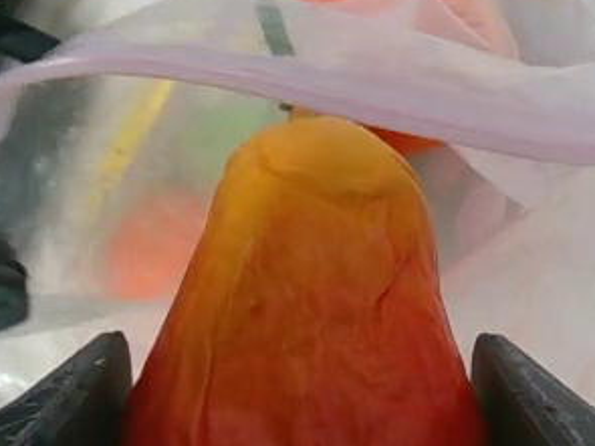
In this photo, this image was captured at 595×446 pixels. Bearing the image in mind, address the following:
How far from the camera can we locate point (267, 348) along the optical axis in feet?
0.370

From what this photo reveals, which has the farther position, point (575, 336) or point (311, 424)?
point (575, 336)

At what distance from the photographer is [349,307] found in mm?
115

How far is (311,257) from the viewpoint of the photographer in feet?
0.383

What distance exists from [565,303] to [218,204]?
10.37 inches

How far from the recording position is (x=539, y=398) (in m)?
0.110

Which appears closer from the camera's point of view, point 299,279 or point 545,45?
point 299,279

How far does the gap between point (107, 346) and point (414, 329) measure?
4.7cm

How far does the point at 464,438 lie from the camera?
11.4cm

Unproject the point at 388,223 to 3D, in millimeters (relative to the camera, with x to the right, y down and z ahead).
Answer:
(13, 0, 121)

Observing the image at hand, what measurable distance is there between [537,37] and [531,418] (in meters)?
0.289

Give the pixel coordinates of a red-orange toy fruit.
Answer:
(303, 432)

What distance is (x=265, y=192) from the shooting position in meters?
0.121

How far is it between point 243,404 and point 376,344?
1.9 centimetres

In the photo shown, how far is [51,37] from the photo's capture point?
422mm

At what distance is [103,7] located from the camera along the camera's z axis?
1.449ft

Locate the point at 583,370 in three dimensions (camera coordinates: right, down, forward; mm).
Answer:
(117, 60, 352)

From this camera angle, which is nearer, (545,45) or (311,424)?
(311,424)
